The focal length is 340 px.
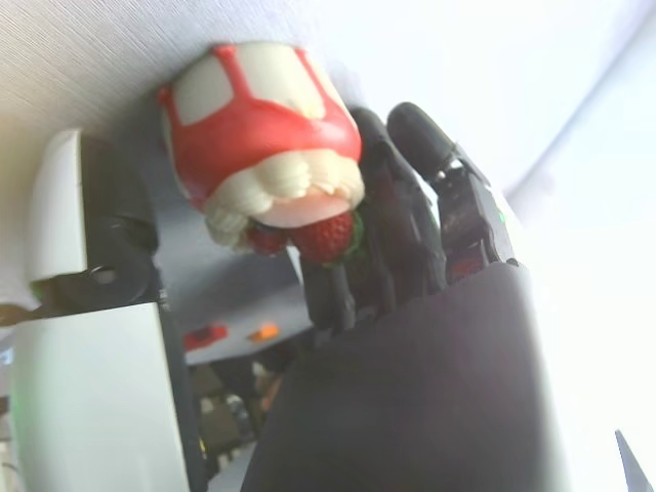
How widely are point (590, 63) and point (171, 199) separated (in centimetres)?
26.3

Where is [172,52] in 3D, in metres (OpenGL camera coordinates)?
(-0.053, 0.062, -0.099)

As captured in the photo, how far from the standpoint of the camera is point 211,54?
0.335 feet

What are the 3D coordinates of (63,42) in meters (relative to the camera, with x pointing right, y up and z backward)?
(-0.074, 0.057, -0.084)

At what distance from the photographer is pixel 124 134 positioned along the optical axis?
0.384 feet

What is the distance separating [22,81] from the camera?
0.289 ft

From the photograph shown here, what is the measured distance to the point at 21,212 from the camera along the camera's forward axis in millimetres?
128

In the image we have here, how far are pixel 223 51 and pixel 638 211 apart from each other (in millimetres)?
345

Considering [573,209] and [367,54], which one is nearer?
[367,54]

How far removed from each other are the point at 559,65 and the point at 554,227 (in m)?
0.239

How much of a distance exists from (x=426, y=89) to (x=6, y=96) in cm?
16.0

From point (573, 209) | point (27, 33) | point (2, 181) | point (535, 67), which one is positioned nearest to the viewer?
point (27, 33)

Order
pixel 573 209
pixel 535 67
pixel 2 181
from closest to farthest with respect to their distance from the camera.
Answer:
pixel 2 181 → pixel 535 67 → pixel 573 209

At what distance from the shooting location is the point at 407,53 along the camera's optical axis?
141 mm

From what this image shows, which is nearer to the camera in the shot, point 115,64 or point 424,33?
point 115,64

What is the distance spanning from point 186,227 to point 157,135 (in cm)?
7.2

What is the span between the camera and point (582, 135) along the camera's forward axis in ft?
0.950

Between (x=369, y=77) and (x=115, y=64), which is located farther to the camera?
(x=369, y=77)

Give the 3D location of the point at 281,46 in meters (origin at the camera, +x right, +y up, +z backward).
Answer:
(-0.023, 0.070, -0.109)

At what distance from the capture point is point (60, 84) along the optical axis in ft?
0.306

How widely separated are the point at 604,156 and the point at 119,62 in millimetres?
343

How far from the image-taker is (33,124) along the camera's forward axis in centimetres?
10.0

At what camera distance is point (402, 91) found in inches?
6.36
